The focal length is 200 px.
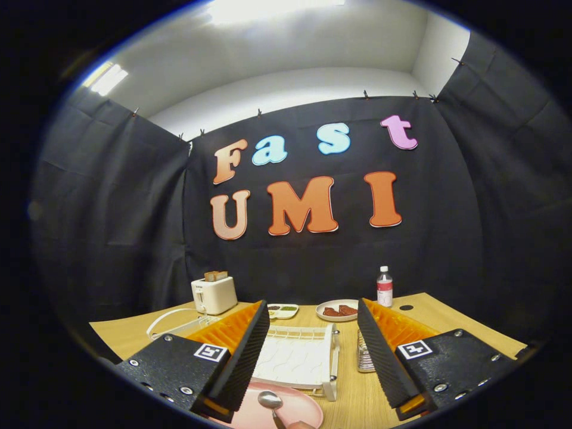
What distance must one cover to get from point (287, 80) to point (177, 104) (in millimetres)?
1422

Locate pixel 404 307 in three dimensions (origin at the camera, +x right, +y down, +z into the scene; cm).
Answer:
(42.9, 39.5, 54.5)

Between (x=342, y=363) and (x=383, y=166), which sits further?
(x=383, y=166)

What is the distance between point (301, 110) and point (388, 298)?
4.058 feet

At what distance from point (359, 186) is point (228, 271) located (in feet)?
2.76

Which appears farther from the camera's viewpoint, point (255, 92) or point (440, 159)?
point (255, 92)

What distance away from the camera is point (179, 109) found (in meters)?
1.67

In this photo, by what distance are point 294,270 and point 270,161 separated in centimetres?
67.0

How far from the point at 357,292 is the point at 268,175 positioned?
0.80 meters

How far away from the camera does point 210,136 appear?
125.8 cm

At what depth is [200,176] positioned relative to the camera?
118.4cm

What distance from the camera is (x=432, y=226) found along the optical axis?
2.342 ft

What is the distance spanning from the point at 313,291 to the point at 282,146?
2.887 ft

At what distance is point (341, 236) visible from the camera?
33.32 inches

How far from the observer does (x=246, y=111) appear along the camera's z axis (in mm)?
1290

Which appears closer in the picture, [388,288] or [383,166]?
[388,288]

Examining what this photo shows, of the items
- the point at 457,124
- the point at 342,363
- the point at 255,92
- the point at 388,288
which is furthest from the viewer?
the point at 255,92

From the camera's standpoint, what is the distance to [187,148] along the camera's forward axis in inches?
49.76

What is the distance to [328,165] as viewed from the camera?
3.047ft

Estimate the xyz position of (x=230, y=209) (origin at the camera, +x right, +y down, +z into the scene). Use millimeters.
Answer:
(-312, -34, 1059)

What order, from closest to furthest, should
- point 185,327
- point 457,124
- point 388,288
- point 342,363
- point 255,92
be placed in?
point 342,363 < point 185,327 < point 388,288 < point 457,124 < point 255,92

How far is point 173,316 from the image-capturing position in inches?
22.42

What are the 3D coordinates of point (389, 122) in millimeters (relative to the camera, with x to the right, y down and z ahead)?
(553, -605, 864)
